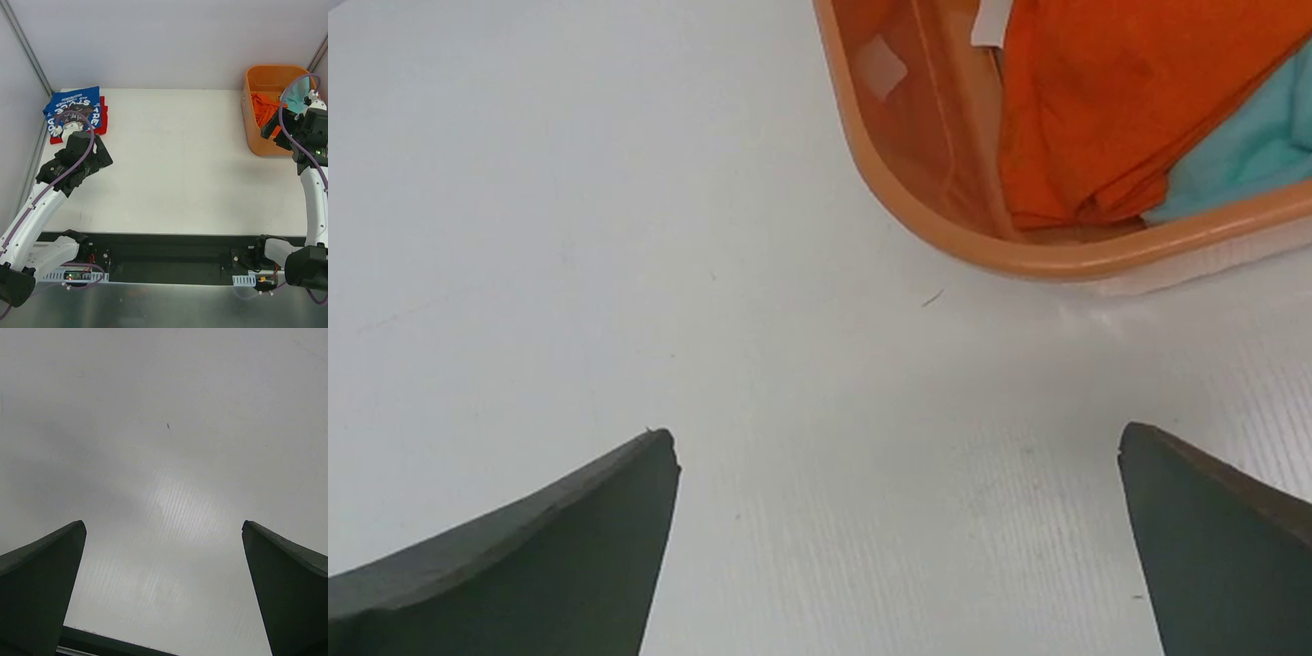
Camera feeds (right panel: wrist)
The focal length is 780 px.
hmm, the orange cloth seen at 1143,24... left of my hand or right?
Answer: right
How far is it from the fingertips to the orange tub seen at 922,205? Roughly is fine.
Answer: 0.10 m
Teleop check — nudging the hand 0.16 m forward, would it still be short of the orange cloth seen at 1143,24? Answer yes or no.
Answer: yes
